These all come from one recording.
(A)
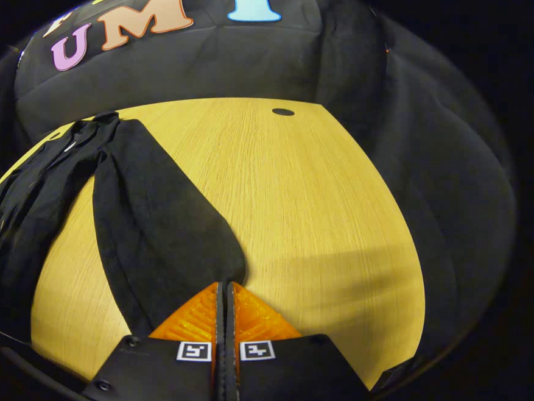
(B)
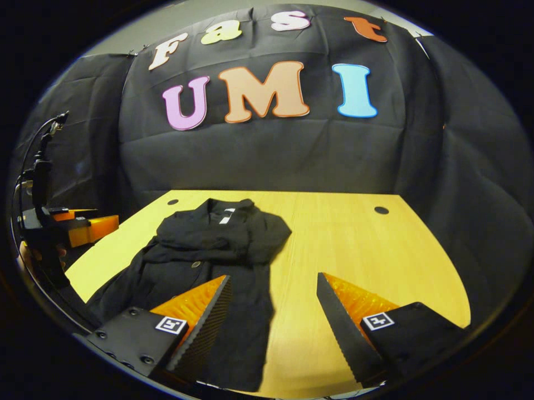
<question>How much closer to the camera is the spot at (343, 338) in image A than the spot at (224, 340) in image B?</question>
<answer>0.064 metres</answer>
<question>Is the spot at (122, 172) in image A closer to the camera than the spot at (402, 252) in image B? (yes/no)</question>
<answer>Yes</answer>
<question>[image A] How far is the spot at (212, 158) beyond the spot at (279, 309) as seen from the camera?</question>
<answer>~0.150 metres</answer>
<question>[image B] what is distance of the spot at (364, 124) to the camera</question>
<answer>~0.624 metres</answer>
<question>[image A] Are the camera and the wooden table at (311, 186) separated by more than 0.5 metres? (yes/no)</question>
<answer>No</answer>
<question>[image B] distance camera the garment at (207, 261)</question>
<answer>~0.370 metres</answer>
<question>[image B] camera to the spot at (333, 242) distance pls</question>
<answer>~0.425 metres</answer>
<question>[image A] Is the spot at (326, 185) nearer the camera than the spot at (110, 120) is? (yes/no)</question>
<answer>Yes</answer>
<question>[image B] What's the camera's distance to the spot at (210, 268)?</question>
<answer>~0.357 metres</answer>
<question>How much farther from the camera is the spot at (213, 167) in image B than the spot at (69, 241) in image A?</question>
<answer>0.689 metres</answer>
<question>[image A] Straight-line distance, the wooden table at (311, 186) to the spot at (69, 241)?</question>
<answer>~0.334 metres</answer>
